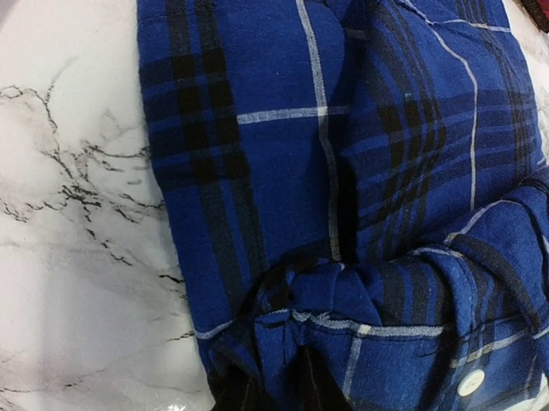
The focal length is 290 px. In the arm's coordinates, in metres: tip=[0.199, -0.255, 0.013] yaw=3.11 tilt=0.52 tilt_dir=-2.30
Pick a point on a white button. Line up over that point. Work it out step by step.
White button: pixel (473, 380)
Spot straight below the gripper: (282, 361)
Gap right in the image ≈ 0.066 m
Gap up in the image ≈ -0.014 m
Image right, in the arm's axes = (cos(yaw), sin(yaw)) = (cos(3.11), sin(3.11)) = (-1.000, 0.032)
Image up, in the arm's axes = (-sin(yaw), cos(yaw)) = (-0.032, -1.000)
Move = gap right × image right + gap up × image up = 0.066 × (-1.000, 0.032) + (-0.014) × (-0.032, -1.000) = (-0.066, 0.016) m
New position = tip + move = (0.199, -0.255) + (-0.066, 0.016) = (0.133, -0.239) m
Distance to move = √((-0.066)² + 0.016²) = 0.068 m
Lined up already (within 0.02 m)? 0.068 ≥ 0.02, so no
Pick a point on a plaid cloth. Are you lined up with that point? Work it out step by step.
Plaid cloth: pixel (341, 143)
Spot straight below the gripper: (282, 361)
Gap right in the image ≈ 0.025 m
Gap up in the image ≈ 0.077 m
Image right, in the arm's axes = (cos(yaw), sin(yaw)) = (cos(3.11), sin(3.11)) = (-1.000, 0.032)
Image up, in the arm's axes = (-sin(yaw), cos(yaw)) = (-0.032, -1.000)
Move = gap right × image right + gap up × image up = 0.025 × (-1.000, 0.032) + 0.077 × (-0.032, -1.000) = (-0.027, -0.076) m
New position = tip + move = (0.199, -0.255) + (-0.027, -0.076) = (0.172, -0.331) m
Distance to move = √((-0.027)² + (-0.076)²) = 0.081 m
Lined up (within 0.02 m)? 0.081 ≥ 0.02, so no
